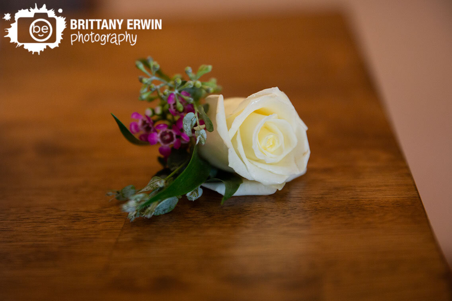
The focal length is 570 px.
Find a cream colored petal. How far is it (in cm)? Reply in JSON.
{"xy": [223, 144], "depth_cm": 27.1}
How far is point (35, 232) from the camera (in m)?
0.279
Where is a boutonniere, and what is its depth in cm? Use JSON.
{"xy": [210, 141], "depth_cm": 27.7}
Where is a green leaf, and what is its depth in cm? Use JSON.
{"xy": [184, 179], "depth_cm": 27.1}
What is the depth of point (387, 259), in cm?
25.0
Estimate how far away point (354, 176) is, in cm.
30.7
